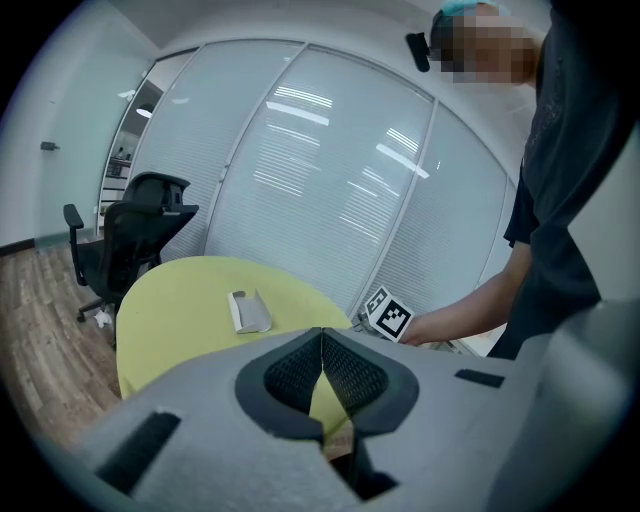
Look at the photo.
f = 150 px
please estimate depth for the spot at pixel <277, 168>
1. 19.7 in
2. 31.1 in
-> 2. 31.1 in
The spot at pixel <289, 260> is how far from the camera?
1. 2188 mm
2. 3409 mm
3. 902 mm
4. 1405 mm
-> 3. 902 mm
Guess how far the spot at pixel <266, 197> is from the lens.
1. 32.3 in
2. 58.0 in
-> 1. 32.3 in
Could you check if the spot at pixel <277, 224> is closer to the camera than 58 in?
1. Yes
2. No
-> 1. Yes
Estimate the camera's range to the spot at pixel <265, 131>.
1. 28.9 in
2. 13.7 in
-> 1. 28.9 in
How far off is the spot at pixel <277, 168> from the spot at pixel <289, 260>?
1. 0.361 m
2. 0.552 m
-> 2. 0.552 m
